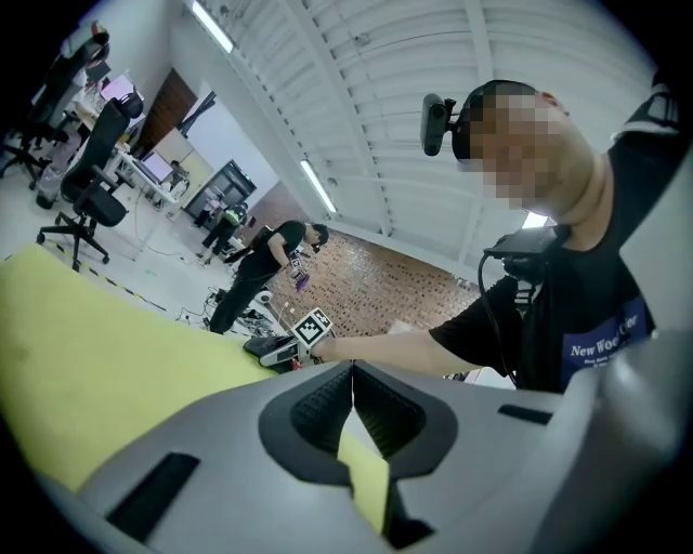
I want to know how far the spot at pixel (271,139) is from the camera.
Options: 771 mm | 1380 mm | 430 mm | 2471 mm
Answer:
2471 mm
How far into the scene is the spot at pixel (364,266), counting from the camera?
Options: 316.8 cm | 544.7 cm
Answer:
316.8 cm
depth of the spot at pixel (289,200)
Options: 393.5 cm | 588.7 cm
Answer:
588.7 cm
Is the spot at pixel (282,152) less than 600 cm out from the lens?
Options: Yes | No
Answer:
Yes
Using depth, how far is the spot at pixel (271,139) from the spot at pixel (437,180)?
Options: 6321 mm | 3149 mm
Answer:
3149 mm
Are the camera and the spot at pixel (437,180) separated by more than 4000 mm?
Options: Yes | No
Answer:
No
